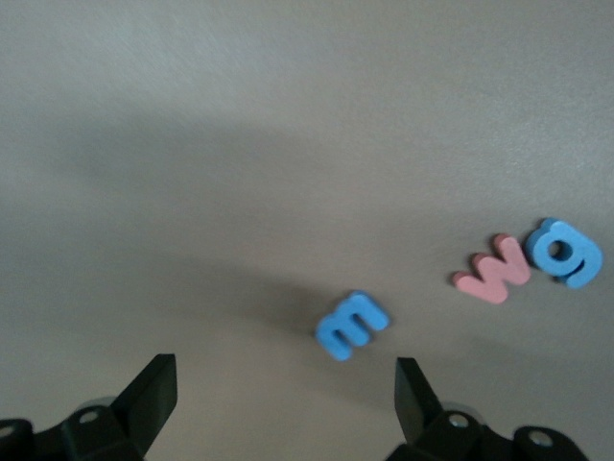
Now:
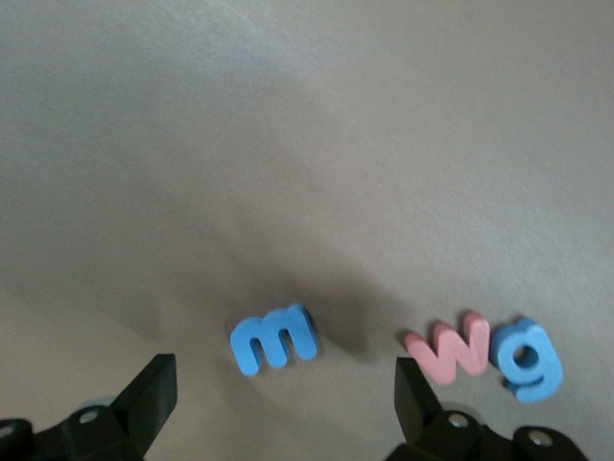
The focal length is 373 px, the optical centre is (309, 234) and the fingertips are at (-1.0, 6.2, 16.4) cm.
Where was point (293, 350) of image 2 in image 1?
[369, 327]
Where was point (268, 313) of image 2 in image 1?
[336, 307]
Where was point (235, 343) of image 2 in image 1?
[322, 340]
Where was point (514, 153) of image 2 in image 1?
[469, 95]
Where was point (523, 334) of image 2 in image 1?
[548, 233]
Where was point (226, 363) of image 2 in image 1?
[320, 358]
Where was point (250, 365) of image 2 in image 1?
[341, 352]
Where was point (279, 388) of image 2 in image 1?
[371, 361]
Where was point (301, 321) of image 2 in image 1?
[364, 302]
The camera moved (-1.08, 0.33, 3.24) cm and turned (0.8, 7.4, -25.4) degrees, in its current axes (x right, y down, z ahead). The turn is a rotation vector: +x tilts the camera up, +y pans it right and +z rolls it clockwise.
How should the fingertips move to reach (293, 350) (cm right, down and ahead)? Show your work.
In image 1: (369, 327)
Lens distortion: small
Corrected for the turn = (369, 327) rotated by (-0.8, -7.4, 25.4) degrees = (275, 338)
Disparity in x = 275 − 293 = -18 px
Pixels from centre = 275 − 309 = -34 px
Depth = (focal length × move right − pixels from centre × move ahead) ÷ disparity = (373 × (-1.08) − (-34) × 3.24) ÷ (-18) = (-402.84 − (-110.16)) ÷ (-18) = -292.68 ÷ (-18) = 16.3 cm
Right of the camera = (x − centre x) × depth ÷ focal length = (293 − 309) × 16.3 ÷ 373 = -0.7 cm
Down from the camera = (y − centre y) × depth ÷ focal length = (350 − 234) × 16.3 ÷ 373 = 5.1 cm
From the fingertips = (right, down, depth) − fingertips = (-0.7, 5.1, 16.3) − (-1.0, 6.2, 16.4) = (0.3, -1.1, -0.1) cm
Between the fingers? maybe
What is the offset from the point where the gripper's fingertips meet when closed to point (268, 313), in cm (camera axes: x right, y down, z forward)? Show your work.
In image 1: (336, 307)
Lens distortion: small
Corrected for the turn = (336, 307) rotated by (-0.8, -7.4, 25.4) degrees = (254, 307)
Disparity in x = 254 − 268 = -14 px
Pixels from centre = 254 − 309 = -55 px
Depth = (focal length × move right − pixels from centre × move ahead) ÷ disparity = (373 × (-1.08) − (-55) × 3.24) ÷ (-14) = (-402.84 − (-178.2)) ÷ (-14) = -224.64 ÷ (-14) = 16.0 cm
Right of the camera = (x − centre x) × depth ÷ focal length = (268 − 309) × 16.0 ÷ 373 = -1.8 cm
Down from the camera = (y − centre y) × depth ÷ focal length = (313 − 234) × 16.0 ÷ 373 = 3.4 cm
From the fingertips = (right, down, depth) − fingertips = (-1.8, 3.4, 16.0) − (-1.0, 6.2, 16.4) = (-0.8, -2.8, -0.4) cm
Between the fingers? no
